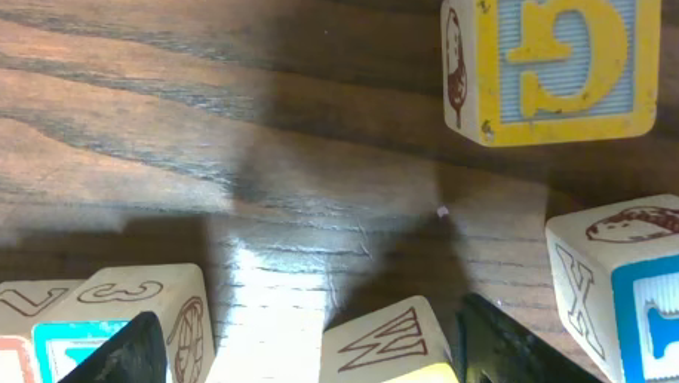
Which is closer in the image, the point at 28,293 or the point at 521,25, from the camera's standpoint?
the point at 521,25

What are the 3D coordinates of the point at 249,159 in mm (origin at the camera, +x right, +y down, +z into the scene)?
(-23, -8, 120)

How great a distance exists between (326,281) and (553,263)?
0.056 meters

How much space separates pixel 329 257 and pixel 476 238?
0.037 meters

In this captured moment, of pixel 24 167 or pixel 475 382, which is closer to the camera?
pixel 475 382

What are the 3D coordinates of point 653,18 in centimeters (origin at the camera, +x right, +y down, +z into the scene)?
(5.2, -2.9, 8.3)

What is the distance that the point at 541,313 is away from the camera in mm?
129

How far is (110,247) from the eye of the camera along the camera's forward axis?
12.6 centimetres

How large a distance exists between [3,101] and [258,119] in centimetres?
6.8

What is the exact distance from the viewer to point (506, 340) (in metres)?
0.079

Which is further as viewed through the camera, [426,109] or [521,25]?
[426,109]

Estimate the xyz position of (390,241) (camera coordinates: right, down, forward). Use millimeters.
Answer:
(13, 12, 124)

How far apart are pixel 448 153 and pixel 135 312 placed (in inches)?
3.17

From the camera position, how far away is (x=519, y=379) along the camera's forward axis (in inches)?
2.99

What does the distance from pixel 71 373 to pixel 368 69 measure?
0.086 meters

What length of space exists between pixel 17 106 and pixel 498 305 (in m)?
0.135

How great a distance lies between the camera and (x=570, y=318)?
121 millimetres

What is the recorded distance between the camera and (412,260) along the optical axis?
12.6cm

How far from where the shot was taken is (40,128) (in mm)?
118

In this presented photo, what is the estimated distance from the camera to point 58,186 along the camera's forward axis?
0.122 meters

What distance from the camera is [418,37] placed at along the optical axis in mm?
113
